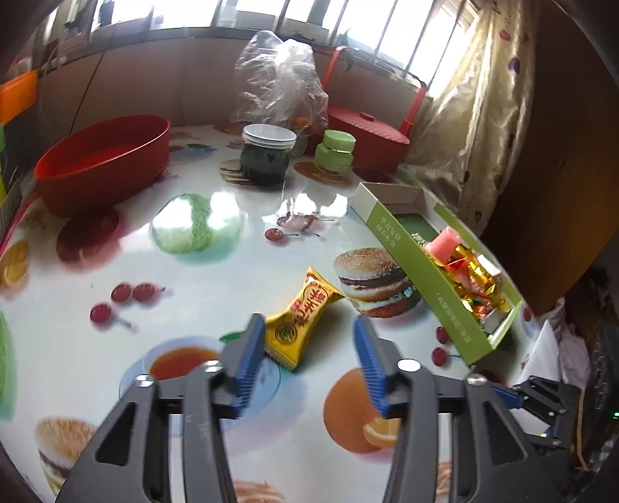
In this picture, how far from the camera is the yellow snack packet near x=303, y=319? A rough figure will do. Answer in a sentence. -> Seen from the camera, the yellow snack packet near x=303, y=319 lies at a depth of 6 inches.
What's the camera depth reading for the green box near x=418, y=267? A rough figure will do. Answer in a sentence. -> From the lens, the green box near x=418, y=267 is about 9 inches away.
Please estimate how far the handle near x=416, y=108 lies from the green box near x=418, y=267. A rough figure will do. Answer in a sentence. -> A string stretched from the handle near x=416, y=108 to the green box near x=418, y=267 would measure 17 inches.
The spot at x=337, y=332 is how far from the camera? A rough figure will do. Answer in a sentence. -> From the viewpoint of this photo, the spot at x=337, y=332 is 7 inches away.
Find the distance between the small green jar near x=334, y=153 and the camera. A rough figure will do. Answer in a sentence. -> The small green jar near x=334, y=153 has a depth from the camera of 13 inches.
